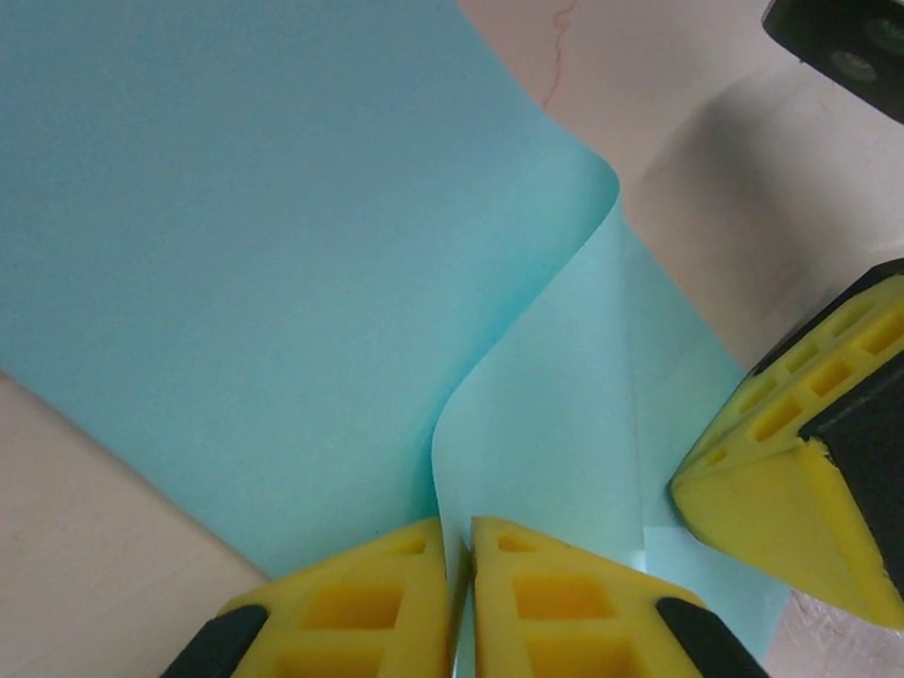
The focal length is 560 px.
[INFO] lateral correction for the plain light-blue paper sheet at pixel <302, 240>: 2.7 centimeters to the left.
[INFO] the plain light-blue paper sheet at pixel <302, 240> z distance from camera: 9.2 centimeters.
